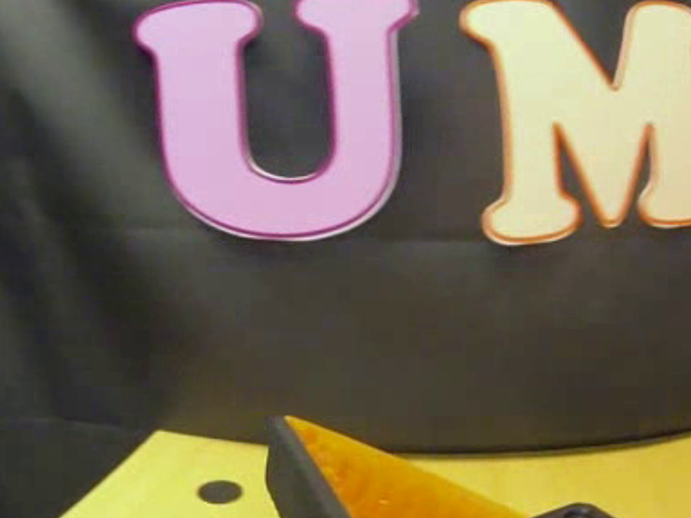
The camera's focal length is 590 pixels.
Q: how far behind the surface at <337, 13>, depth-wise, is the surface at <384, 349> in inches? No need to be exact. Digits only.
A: 4
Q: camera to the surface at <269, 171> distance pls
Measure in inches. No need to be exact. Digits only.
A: 24
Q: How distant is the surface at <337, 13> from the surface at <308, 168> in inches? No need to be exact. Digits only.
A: 8
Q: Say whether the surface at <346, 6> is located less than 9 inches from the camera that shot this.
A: No.
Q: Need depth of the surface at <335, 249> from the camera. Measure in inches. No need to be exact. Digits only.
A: 25
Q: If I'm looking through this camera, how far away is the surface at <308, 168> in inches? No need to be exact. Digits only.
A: 24
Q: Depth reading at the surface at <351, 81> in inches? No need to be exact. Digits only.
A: 23
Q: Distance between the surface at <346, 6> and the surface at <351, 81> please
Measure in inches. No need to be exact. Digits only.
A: 4
